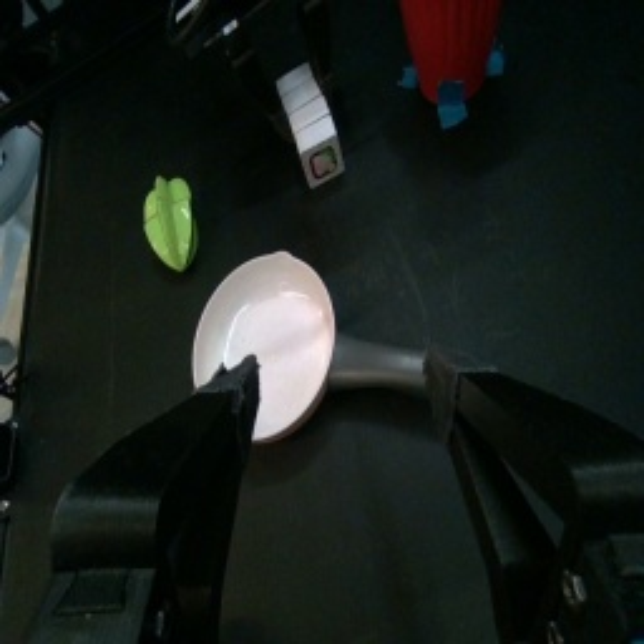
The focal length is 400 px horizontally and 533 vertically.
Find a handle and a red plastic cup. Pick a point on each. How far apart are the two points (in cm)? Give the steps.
Handle: pixel (355, 363), depth ≈ 28.3 cm
Red plastic cup: pixel (449, 38), depth ≈ 30.7 cm
Offset across the image ≈ 20.3 cm
Depth offset = 30.7 - 28.3 = 2.4 cm
Total distance = √(offset across the image² + depth offset²) = √(20.3² + 2.4²) = 20.4 cm
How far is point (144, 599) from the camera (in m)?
0.067
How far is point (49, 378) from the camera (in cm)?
40.0
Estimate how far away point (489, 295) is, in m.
0.293
